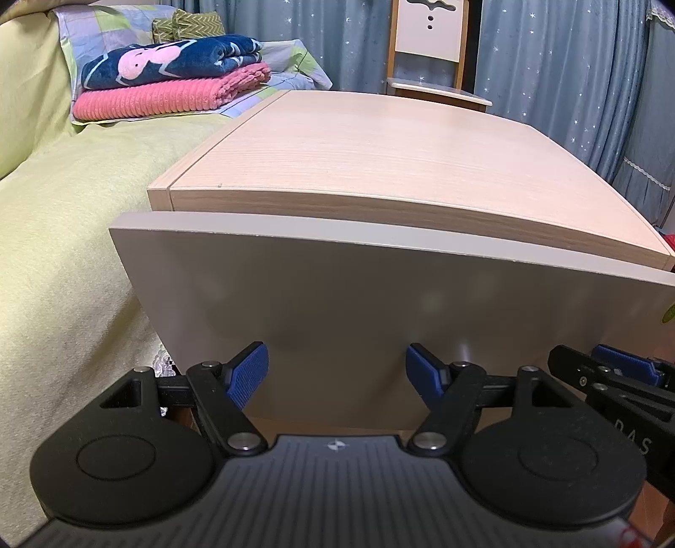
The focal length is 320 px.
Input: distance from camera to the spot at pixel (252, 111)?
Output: The spot at pixel (252, 111) is at a depth of 28.7 cm.
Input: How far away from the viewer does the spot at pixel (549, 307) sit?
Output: The spot at pixel (549, 307) has a depth from the camera of 12.7 cm.
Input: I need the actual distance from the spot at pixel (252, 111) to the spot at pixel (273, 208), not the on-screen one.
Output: The 3D distance between the spot at pixel (252, 111) and the spot at pixel (273, 208) comes to 19.4 cm.
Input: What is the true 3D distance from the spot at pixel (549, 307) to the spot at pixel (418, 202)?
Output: In the real scene, the spot at pixel (549, 307) and the spot at pixel (418, 202) are separated by 8.4 cm, point to point.
